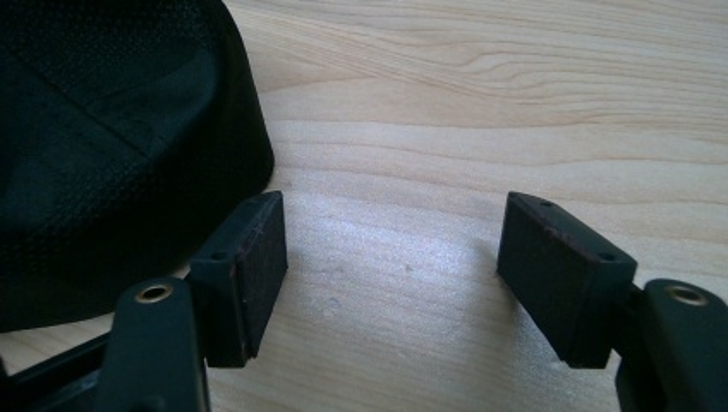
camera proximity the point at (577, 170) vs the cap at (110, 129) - The cap at (110, 129).
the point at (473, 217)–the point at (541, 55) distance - 8 centimeters.
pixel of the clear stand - Not visible.
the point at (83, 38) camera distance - 8 centimeters.
